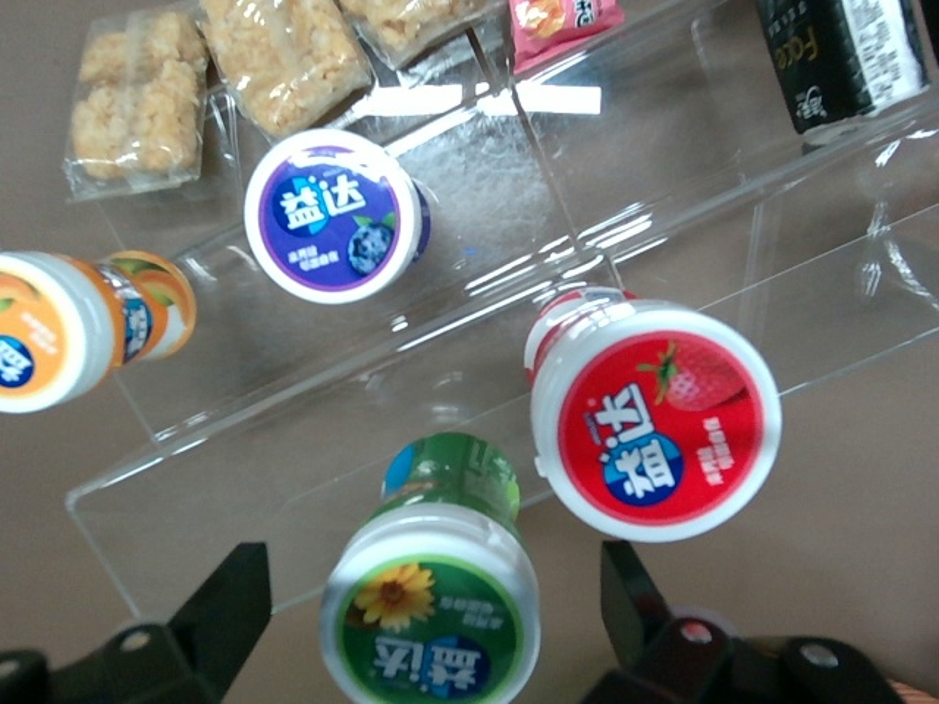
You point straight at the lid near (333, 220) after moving 4 centimetres to the left and 9 centimetres up.
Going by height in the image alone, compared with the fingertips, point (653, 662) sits lower.
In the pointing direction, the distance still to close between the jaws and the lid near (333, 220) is 4 centimetres.
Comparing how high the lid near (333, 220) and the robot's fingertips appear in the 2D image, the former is higher.
